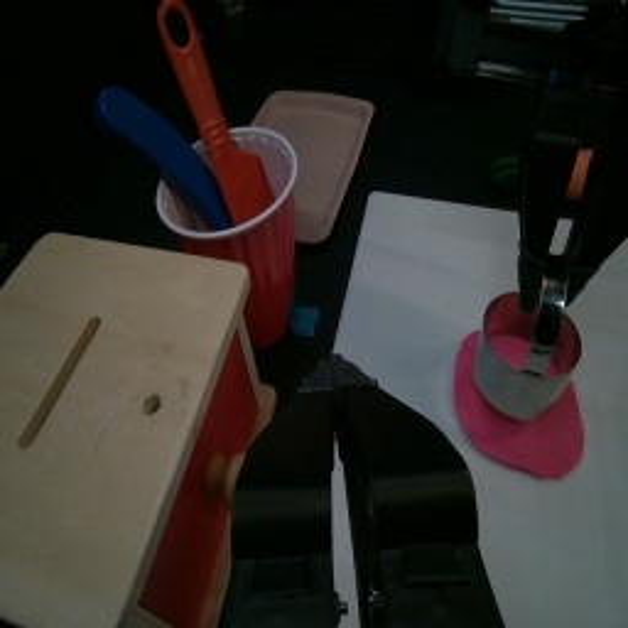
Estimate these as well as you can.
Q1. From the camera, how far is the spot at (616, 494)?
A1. Roughly 0.232 meters from the viewpoint.

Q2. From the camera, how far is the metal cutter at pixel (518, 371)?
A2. Roughly 0.225 meters from the viewpoint.

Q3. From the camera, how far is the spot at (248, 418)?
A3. Roughly 0.258 meters from the viewpoint.

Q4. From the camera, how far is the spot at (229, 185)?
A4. Roughly 0.281 meters from the viewpoint.

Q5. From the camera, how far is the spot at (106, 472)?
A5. Roughly 0.160 meters from the viewpoint.

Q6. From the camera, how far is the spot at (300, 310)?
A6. Roughly 0.329 meters from the viewpoint.

